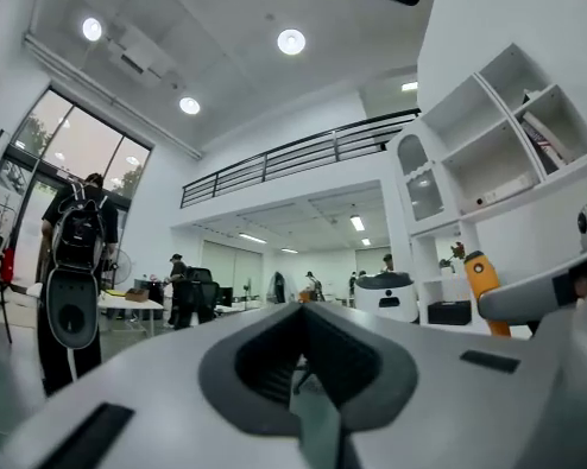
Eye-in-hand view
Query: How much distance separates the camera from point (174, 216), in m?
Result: ~4.49 metres
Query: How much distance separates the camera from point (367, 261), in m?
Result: ~5.79 metres
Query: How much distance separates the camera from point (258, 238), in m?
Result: ~5.82 metres
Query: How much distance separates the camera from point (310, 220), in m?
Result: ~4.63 metres
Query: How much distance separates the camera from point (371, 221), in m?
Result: ~4.56 metres
